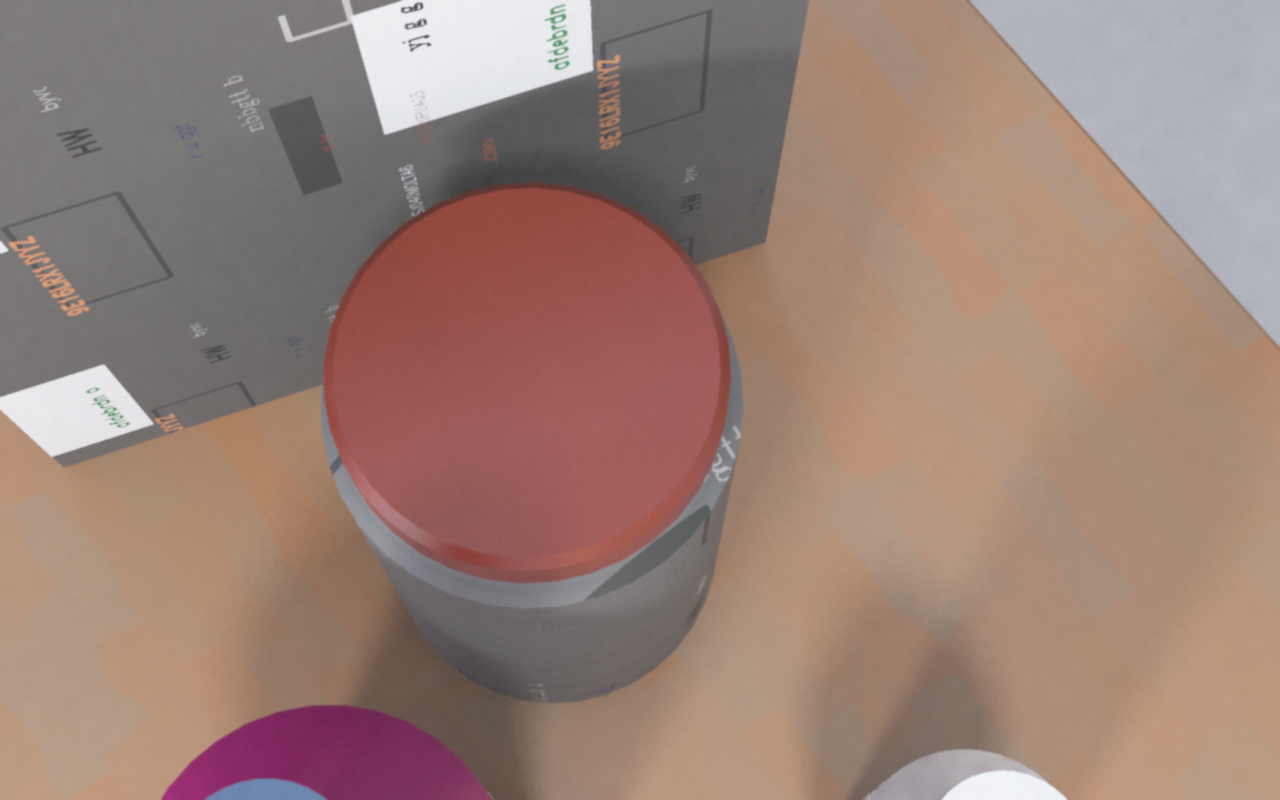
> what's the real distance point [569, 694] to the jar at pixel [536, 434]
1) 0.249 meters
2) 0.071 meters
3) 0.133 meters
3) 0.133 meters
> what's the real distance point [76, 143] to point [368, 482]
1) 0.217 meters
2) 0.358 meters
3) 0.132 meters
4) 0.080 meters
4) 0.080 meters
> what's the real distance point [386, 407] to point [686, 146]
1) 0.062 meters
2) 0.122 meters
2) 0.122 meters
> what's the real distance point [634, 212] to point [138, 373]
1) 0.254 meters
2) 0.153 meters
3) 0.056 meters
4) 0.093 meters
2) 0.153 meters
